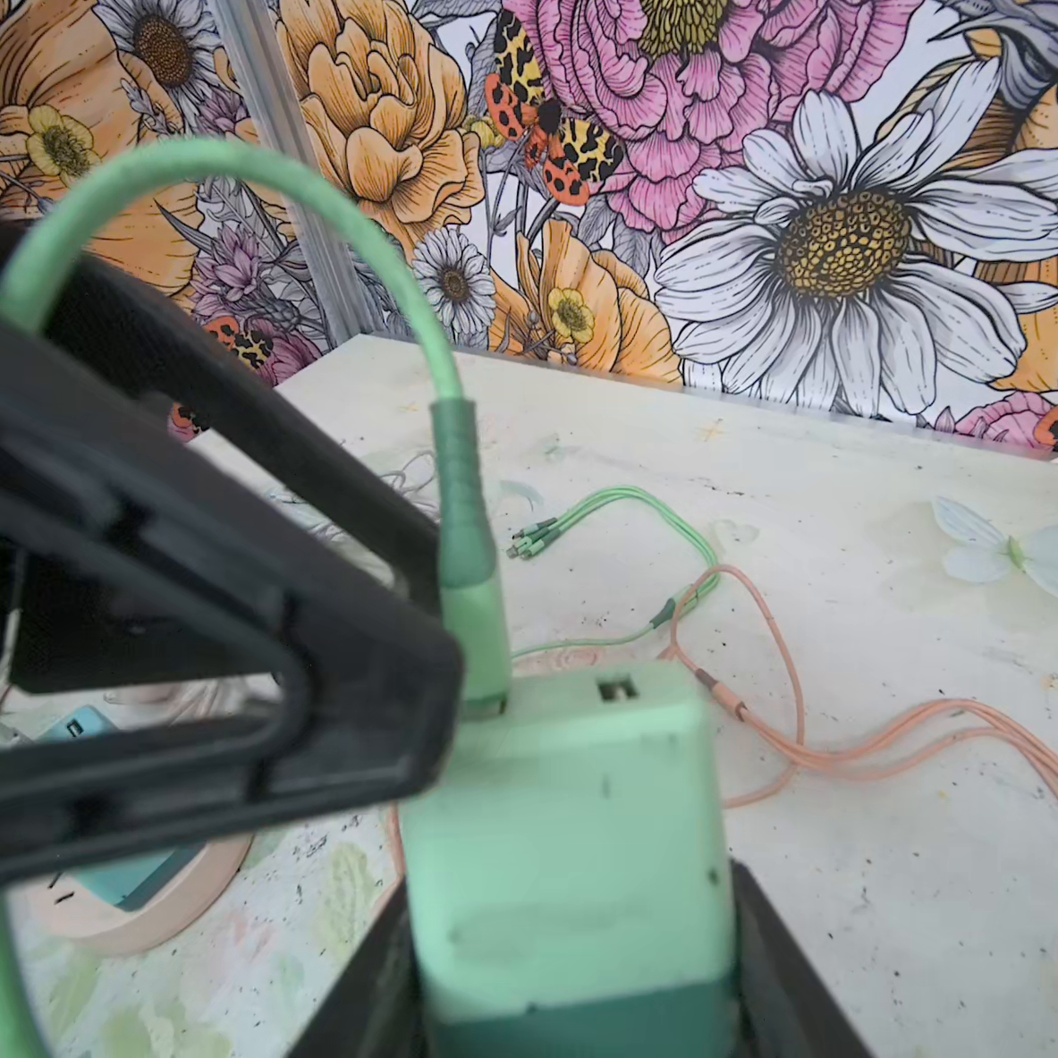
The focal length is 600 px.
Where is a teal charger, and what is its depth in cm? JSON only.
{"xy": [570, 892], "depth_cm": 7.1}
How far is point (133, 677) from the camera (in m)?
0.10
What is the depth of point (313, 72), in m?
0.67
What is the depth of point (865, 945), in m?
0.27
